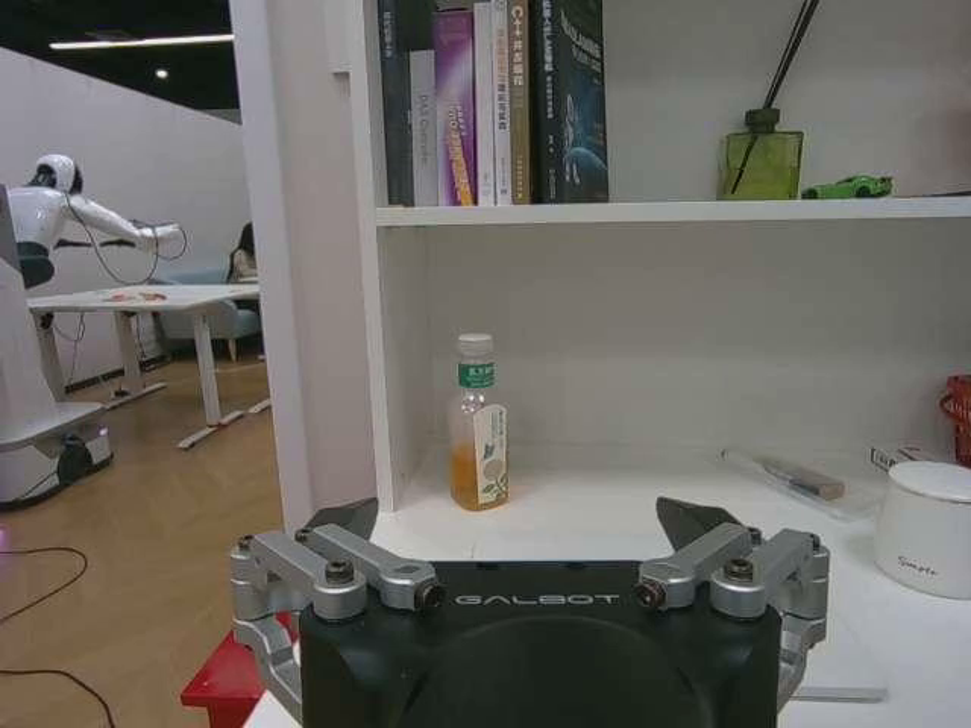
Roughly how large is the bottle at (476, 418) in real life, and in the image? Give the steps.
True size ≈ 20.5 cm
Endpoints: (474, 334), (480, 509)
Apparent size = √((480 - 474)² + (509 - 334)²) = 175 px
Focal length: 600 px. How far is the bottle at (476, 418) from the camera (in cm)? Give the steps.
Distance = focal length · true size / apparent size = 600 · 20.5 / 175 = 70.3 cm
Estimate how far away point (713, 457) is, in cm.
84.9
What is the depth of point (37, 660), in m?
1.566
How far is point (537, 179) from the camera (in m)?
0.647
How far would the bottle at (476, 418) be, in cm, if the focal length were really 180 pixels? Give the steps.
Distance = focal length · true size / apparent size = 180 · 20.5 / 175 = 21.1 cm
